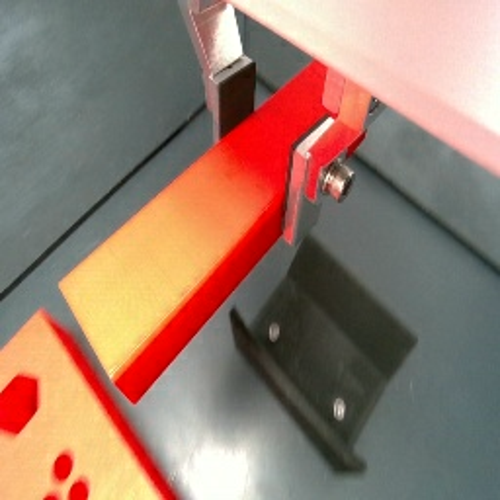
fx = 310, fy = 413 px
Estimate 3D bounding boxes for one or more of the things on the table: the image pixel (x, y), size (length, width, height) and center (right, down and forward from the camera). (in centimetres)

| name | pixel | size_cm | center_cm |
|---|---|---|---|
| black metal bracket | [321, 342] | [11.6, 10.7, 6.5] | [6.2, 5.9, 26.4] |

